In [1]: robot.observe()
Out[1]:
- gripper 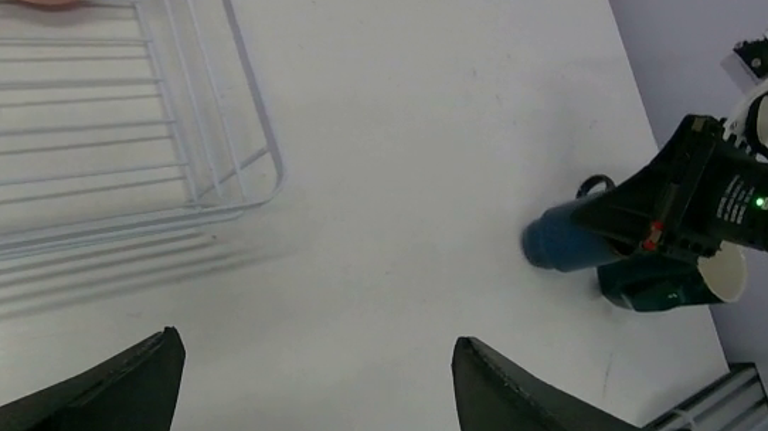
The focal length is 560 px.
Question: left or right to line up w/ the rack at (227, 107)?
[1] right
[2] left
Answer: 2

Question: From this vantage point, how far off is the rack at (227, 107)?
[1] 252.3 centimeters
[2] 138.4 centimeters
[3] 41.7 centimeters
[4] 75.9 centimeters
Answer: 3

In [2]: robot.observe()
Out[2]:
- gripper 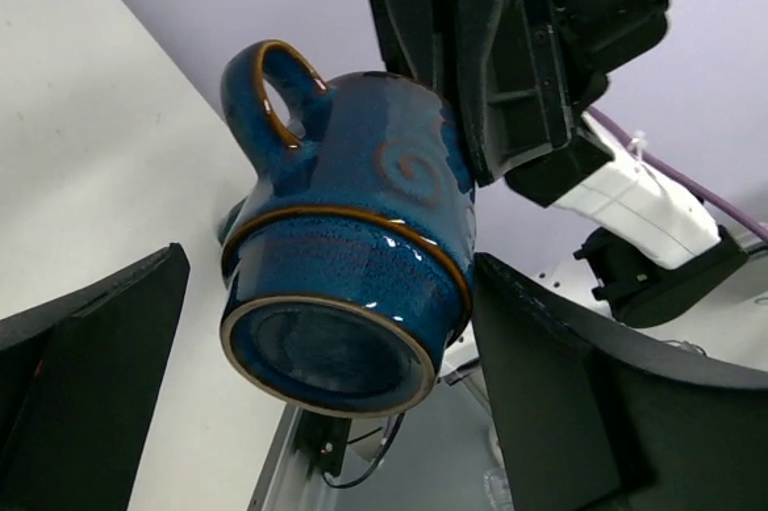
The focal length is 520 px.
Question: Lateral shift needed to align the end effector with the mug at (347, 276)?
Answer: Right 0.7 centimeters.

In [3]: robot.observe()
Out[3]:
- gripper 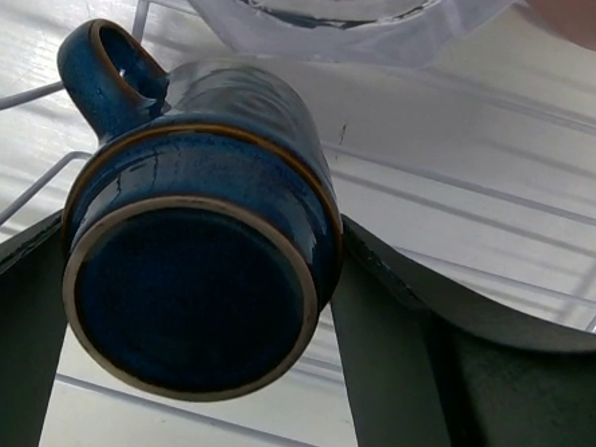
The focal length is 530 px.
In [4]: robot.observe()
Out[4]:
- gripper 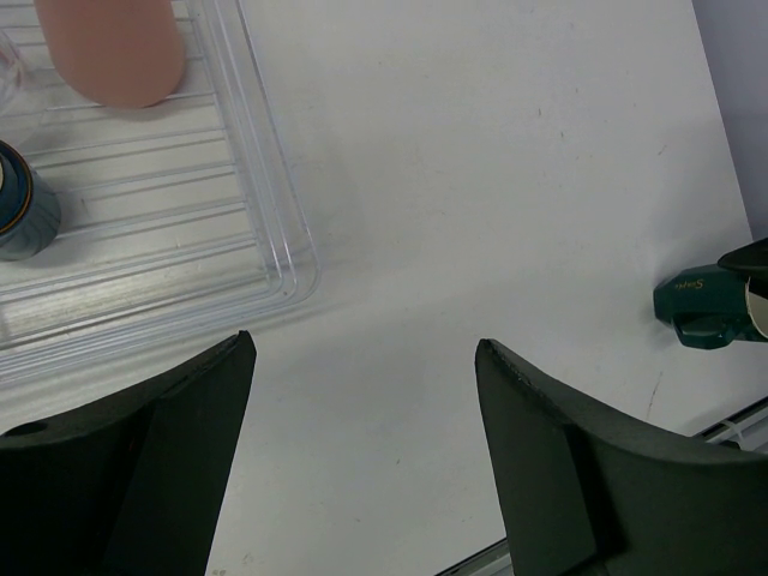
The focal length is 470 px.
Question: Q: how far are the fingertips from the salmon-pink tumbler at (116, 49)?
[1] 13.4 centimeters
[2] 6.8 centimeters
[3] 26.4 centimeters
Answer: 3

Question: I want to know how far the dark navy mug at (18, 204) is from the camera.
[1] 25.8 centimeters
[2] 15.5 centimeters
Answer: 1

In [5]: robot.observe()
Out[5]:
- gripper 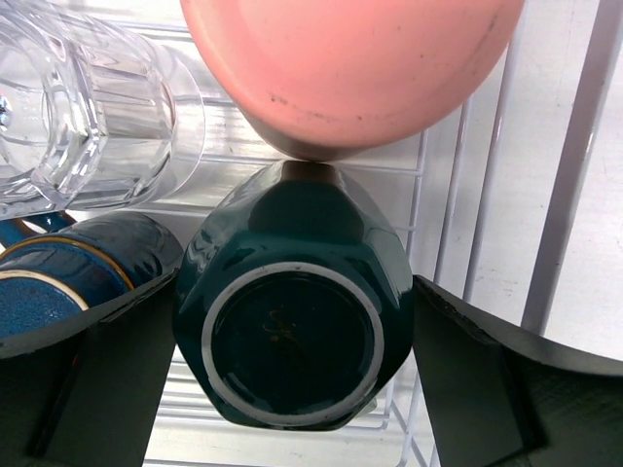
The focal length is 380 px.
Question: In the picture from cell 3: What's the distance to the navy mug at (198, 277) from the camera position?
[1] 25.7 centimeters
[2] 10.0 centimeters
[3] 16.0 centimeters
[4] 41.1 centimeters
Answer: 2

